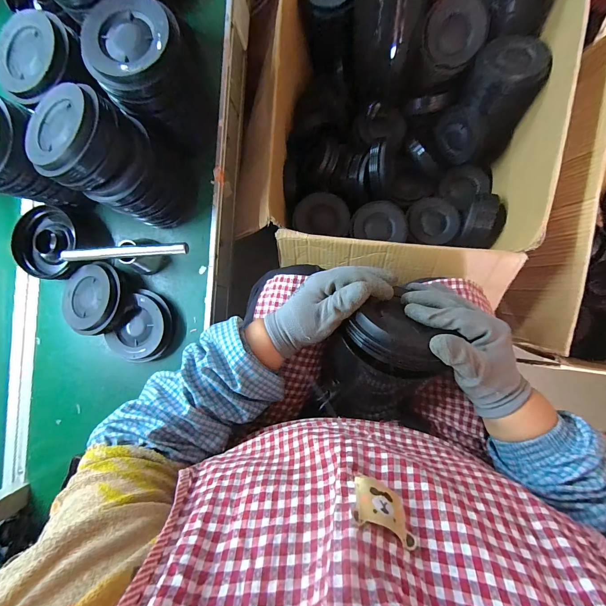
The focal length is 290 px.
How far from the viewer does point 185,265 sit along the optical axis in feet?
1.682

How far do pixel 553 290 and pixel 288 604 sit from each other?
24.24 inches

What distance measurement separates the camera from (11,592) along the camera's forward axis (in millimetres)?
177

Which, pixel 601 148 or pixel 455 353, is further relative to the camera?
pixel 601 148

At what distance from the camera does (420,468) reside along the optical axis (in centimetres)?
22.9

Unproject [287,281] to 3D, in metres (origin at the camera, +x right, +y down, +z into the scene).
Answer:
(-0.020, -0.028, 0.386)

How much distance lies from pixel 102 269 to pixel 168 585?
0.470m

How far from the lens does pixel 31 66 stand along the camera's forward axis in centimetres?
40.2

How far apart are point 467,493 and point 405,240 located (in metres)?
0.500

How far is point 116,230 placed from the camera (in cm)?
53.1

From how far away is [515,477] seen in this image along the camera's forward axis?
0.291 metres

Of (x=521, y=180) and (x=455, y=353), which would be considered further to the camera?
(x=521, y=180)

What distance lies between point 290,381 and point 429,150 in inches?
24.32

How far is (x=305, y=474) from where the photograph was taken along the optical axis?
0.774ft

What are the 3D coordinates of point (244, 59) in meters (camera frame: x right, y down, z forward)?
(-0.132, -0.542, 0.654)

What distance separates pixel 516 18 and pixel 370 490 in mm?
853

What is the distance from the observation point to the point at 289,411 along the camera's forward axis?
377 millimetres

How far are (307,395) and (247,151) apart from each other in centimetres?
60.1

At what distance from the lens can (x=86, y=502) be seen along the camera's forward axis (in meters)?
0.229

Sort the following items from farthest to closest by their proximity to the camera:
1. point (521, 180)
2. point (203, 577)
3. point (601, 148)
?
point (521, 180) → point (601, 148) → point (203, 577)

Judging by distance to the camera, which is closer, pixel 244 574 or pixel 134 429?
pixel 244 574

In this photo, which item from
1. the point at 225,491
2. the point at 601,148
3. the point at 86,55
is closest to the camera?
the point at 225,491

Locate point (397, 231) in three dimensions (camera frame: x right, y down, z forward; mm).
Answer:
(200, -151, 624)
